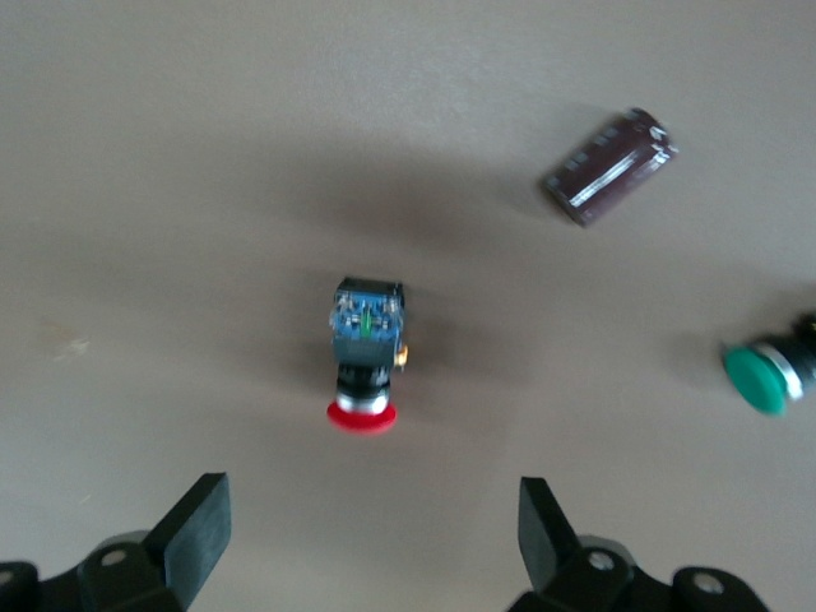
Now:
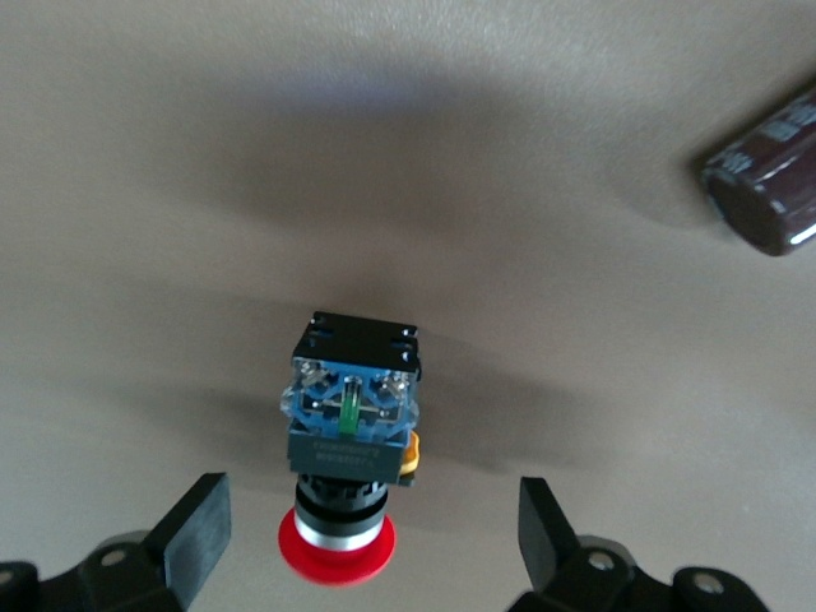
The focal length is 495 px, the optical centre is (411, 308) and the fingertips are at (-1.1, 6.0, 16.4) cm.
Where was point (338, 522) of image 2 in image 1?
[362, 393]
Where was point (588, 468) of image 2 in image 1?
[514, 379]
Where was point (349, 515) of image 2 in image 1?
[368, 388]
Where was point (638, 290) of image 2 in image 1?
[525, 255]
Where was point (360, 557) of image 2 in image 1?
[376, 419]
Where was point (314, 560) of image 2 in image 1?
[349, 420]
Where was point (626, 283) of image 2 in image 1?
[518, 252]
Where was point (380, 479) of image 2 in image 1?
[384, 365]
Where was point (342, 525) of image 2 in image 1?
[364, 397]
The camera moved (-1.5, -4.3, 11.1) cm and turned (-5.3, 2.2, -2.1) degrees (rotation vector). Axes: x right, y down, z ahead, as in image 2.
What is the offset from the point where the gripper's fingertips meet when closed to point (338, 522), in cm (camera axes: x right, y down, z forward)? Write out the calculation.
Same point in image 1: (362, 393)
Lens distortion: small
With the camera's turn undone = (362, 393) rotated by (5.3, -2.2, 2.1) degrees = (341, 345)
Parallax in y = 345 − 522 = -177 px
Pixels from centre = 345 − 308 = 37 px
Depth = (focal length × move down − pixels from centre × move ahead) / parallax = (495 × (-4.3) − 37 × 11.1) / (-177) = (-2128.5 − 410.7) / (-177) = -2539.2 / (-177) = 14.3 cm
Right of the camera = (x − centre x) × depth / focal length = (338 − 411) × 14.3 / 495 = -2.1 cm
Down from the camera = (y − centre y) × depth / focal length = (522 − 308) × 14.3 / 495 = 6.2 cm
Offset = (right, down, depth) − fingertips = (-2.1, 6.2, 14.3) − (-1.1, 6.0, 16.4) = (-1.0, 0.2, -2.1) cm
Would closing now pinch that exact spot? yes
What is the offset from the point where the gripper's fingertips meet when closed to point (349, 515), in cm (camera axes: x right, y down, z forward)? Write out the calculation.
Same point in image 1: (368, 388)
Lens distortion: small
With the camera's turn undone = (368, 388) rotated by (5.3, -2.2, 2.1) degrees = (347, 340)
Parallax in y = 340 − 515 = -175 px
Pixels from centre = 340 − 308 = 32 px
Depth = (focal length × move down − pixels from centre × move ahead) / parallax = (495 × (-4.3) − 32 × 11.1) / (-175) = (-2128.5 − 355.2) / (-175) = -2483.7 / (-175) = 14.2 cm
Right of the camera = (x − centre x) × depth / focal length = (349 − 411) × 14.2 / 495 = -1.8 cm
Down from the camera = (y − centre y) × depth / focal length = (515 − 308) × 14.2 / 495 = 5.9 cm
Offset = (right, down, depth) − fingertips = (-1.8, 5.9, 14.2) − (-1.1, 6.0, 16.4) = (-0.7, -0.1, -2.2) cm
Would closing now pinch that exact spot? yes
